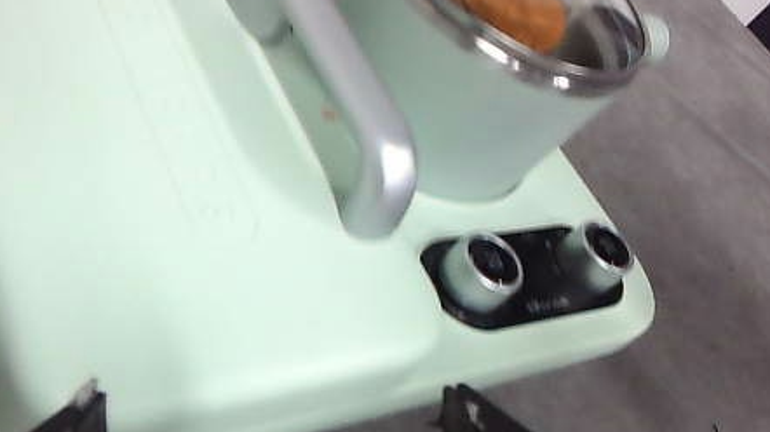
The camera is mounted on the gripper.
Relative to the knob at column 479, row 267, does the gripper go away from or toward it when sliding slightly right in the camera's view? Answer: toward
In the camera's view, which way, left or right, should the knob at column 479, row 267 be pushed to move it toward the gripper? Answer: left
